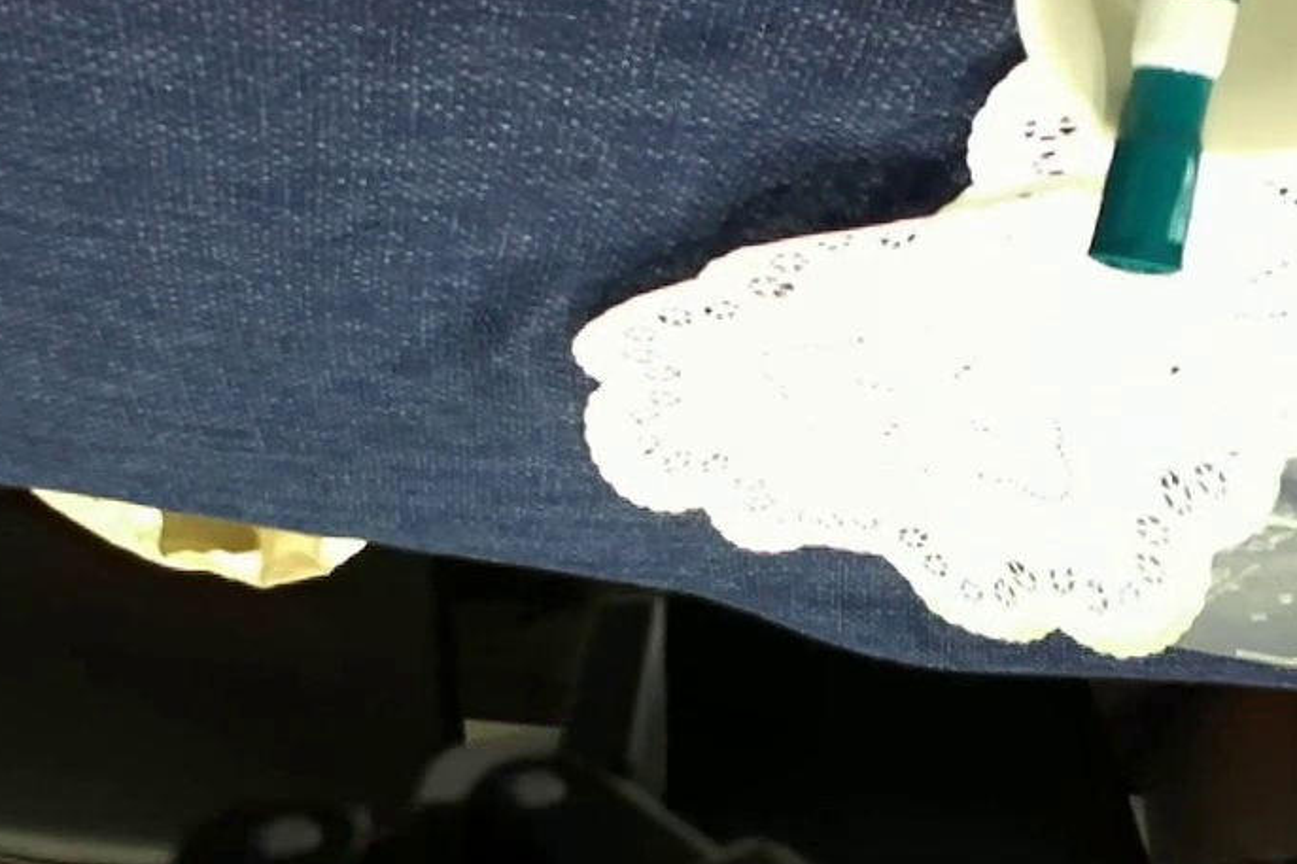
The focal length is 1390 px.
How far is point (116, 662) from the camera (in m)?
0.803
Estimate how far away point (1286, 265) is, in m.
0.425
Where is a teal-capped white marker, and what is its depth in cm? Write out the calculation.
Pixel: (1184, 31)
Endpoints: (1134, 28), (1229, 46)
Size in pixels = sqrt((1229 - 1134)^2 + (46 - 28)^2) = 97 px
Actual size: about 1.6 cm
Distance = focal length * actual size / size in pixels = 1390 * 1.6 / 97 = 22.9 cm
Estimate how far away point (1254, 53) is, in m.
0.260
